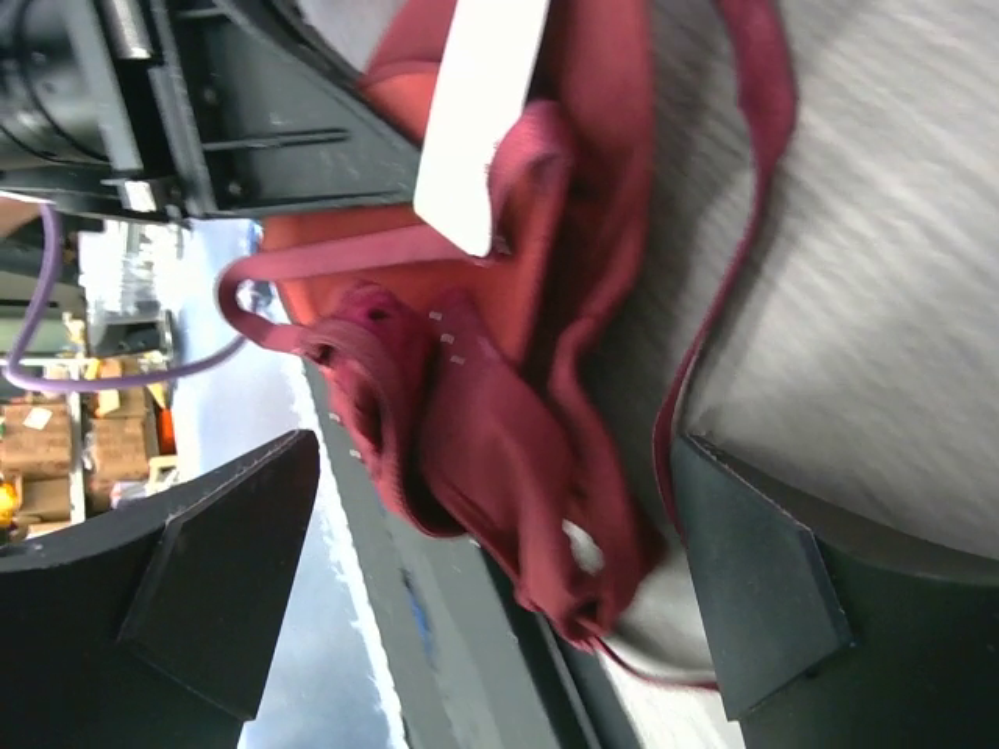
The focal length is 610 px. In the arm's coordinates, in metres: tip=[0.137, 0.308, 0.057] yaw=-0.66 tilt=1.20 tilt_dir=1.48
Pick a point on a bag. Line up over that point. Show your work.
Bag: at (448, 351)
Spot straight below the gripper: (490, 447)
Error right in the image ≈ -0.017 m
Error up in the image ≈ 0.024 m
Image right, in the arm's axes = (cos(yaw), sin(yaw)) = (cos(-0.66), sin(-0.66)) = (0.790, -0.613)
Image up, in the arm's axes = (-sin(yaw), cos(yaw)) = (0.613, 0.790)
Move = error right × image right + error up × image up = -0.017 × (0.790, -0.613) + 0.024 × (0.613, 0.790) = (0.001, 0.029) m
Goal = tip + move = (0.137, 0.308) + (0.001, 0.029) = (0.138, 0.337) m
Length of the move = √(0.001² + 0.029²) = 0.029 m
Lined up to begin with (within 0.02 m)? 0.029 ≥ 0.02, so no
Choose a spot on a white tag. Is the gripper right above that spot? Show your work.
White tag: at (494, 38)
Spot straight below the gripper: (490, 447)
Error right in the image ≈ 0.008 m
Error up in the image ≈ 0.096 m
Image right, in the arm's axes = (cos(yaw), sin(yaw)) = (cos(-0.66), sin(-0.66)) = (0.790, -0.613)
Image up, in the arm's axes = (-sin(yaw), cos(yaw)) = (0.613, 0.790)
Move = error right × image right + error up × image up = 0.008 × (0.790, -0.613) + 0.096 × (0.613, 0.790) = (0.065, 0.071) m
Goal = tip + move = (0.137, 0.308) + (0.065, 0.071) = (0.202, 0.379) m
Length of the move = √(0.065² + 0.071²) = 0.096 m
Lined up (within 0.02 m)? 0.096 ≥ 0.02, so no
